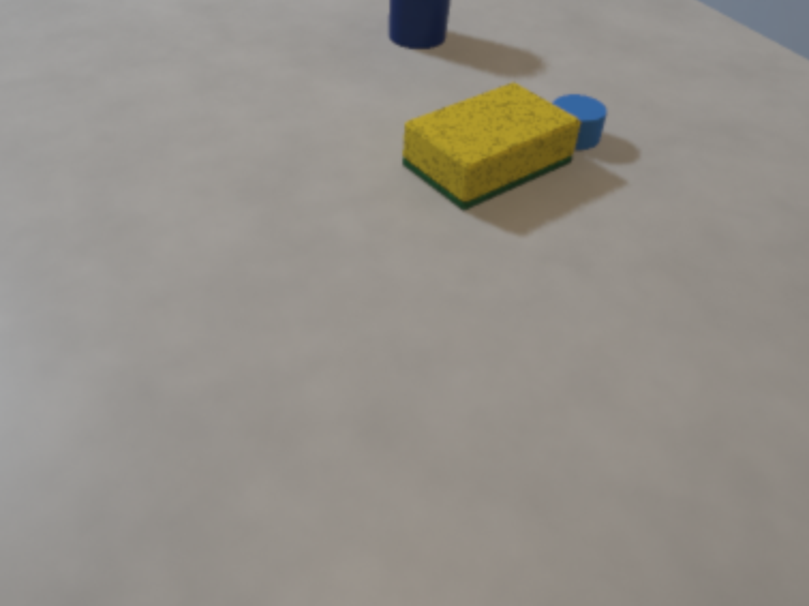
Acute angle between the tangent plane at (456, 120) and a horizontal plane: 0 deg
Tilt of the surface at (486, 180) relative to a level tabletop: 89 deg
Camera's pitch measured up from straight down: 46 deg
